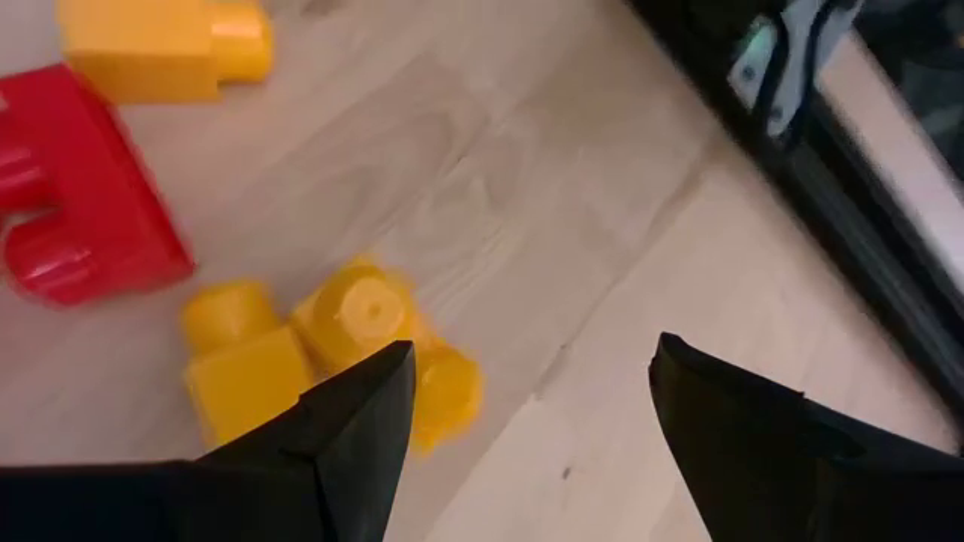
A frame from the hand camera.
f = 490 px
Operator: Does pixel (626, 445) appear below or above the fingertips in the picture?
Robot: Below.
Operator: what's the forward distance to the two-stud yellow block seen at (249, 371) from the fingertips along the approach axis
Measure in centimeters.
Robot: 3.0 cm.
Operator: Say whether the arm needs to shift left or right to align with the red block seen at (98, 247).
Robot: Left.
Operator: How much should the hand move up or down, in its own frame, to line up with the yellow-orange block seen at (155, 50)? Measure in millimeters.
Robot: Up: 68 mm.
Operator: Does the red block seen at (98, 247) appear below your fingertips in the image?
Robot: No.
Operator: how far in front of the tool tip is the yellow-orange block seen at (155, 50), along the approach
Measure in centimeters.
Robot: 6.9 cm.
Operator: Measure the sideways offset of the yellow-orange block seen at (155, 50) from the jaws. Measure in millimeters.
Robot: Left: 114 mm.
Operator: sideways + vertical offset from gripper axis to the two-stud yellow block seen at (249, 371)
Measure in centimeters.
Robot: Left: 8.1 cm / down: 2.3 cm.
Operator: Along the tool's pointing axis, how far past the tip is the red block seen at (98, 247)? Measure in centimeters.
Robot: 3.2 cm.
